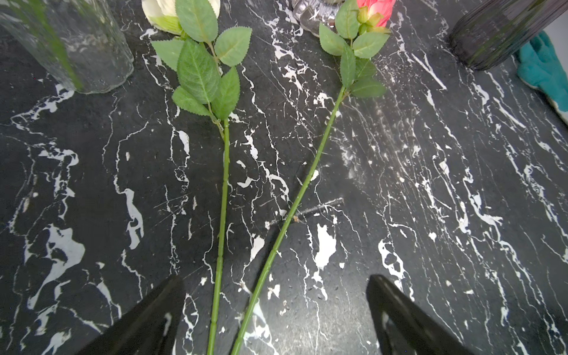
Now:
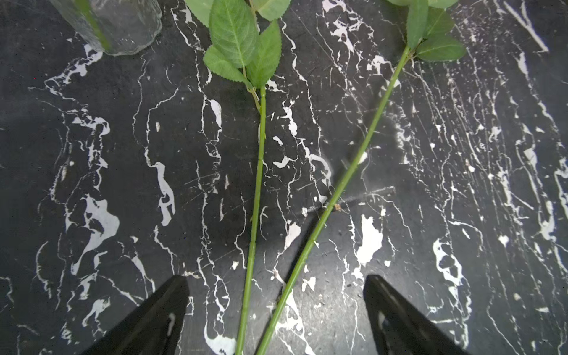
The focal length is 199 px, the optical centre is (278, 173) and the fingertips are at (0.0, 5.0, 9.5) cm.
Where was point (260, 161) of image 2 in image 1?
[225, 182]
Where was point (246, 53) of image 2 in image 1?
[210, 92]
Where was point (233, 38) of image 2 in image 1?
[198, 80]
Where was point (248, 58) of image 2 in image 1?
[212, 96]
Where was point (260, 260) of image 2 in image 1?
[227, 274]
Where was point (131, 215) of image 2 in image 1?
[97, 241]
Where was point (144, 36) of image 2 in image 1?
[116, 78]
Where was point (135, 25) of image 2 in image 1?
[108, 69]
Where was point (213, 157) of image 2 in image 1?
[181, 181]
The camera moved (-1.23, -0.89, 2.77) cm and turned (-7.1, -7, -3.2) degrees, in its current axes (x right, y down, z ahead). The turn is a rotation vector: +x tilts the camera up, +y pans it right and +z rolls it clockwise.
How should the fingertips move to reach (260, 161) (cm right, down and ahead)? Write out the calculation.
Same point in image 1: (225, 182)
Lens distortion: small, but non-square pixels can throw off triangulation
Depth by eye ~ 18.3 cm
Right of the camera = (x - centre x) * depth / focal length = (260 - 278) * 18.3 / 199 = -1.7 cm
Down from the camera = (y - centre y) * depth / focal length = (161 - 173) * 18.3 / 199 = -1.1 cm
From the fingertips = (right, down, depth) - fingertips = (-1.7, -1.1, 18.3) - (0.0, 5.0, 9.5) = (-1.7, -6.1, 8.8) cm
Between the fingers? no
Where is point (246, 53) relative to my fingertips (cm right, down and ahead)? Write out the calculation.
Same point in image 1: (210, 92)
Lens distortion: small
With the camera's turn undone = (210, 92) rotated by (7.1, 7, 3.2) degrees = (238, 62)
Disparity in y = 62 - 53 = 9 px, too small to triangulate
Depth by eye ~ 17.6 cm
Right of the camera ~ -2.8 cm
Down from the camera ~ -9.9 cm
From the fingertips = (right, down, depth) - fingertips = (-2.8, -9.9, 17.6) - (0.0, 5.0, 9.5) = (-2.8, -14.9, 8.1) cm
Between the fingers? no
